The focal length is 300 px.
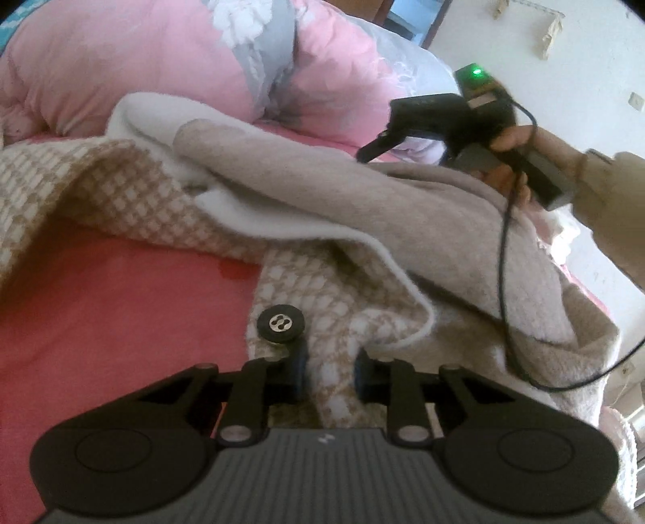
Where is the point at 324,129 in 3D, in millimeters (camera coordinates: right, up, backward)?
(-3, 266, -501)

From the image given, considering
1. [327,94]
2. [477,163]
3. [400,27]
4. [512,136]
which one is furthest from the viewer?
[400,27]

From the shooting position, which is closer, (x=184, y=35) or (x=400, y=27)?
(x=184, y=35)

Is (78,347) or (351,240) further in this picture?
(351,240)

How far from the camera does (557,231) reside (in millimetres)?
496

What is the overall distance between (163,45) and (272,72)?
0.186 metres

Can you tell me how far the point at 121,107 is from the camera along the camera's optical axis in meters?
0.226

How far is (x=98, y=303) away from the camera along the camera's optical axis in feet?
0.455

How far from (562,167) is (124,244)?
394 mm

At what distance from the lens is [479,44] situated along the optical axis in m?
1.265

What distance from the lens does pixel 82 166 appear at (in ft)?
0.393

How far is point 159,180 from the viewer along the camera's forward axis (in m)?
0.171

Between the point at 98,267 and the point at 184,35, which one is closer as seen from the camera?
the point at 98,267

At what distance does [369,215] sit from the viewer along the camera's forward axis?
7.15 inches

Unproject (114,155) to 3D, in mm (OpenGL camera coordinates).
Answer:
(-130, 75, -141)

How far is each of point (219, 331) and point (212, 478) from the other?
124 mm

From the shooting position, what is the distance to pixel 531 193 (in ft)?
0.811

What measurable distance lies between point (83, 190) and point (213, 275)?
111mm

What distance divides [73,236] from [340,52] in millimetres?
438

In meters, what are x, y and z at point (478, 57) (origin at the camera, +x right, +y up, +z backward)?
(0.934, 1.342, -1.302)

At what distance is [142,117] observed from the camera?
0.729 feet

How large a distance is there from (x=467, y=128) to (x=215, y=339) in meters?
0.290

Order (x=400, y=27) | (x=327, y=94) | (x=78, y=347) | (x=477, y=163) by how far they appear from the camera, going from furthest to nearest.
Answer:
(x=400, y=27)
(x=327, y=94)
(x=477, y=163)
(x=78, y=347)
